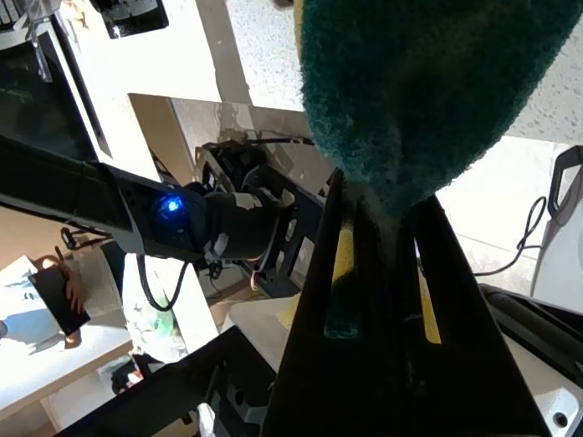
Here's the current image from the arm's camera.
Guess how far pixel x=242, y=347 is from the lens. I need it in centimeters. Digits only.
34.3
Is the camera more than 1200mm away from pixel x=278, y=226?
No.
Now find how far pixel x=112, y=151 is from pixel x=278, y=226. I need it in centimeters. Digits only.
87.7
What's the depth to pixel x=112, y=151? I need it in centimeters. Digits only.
142.0
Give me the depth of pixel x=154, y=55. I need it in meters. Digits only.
0.849
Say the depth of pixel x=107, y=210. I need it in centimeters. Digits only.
56.1
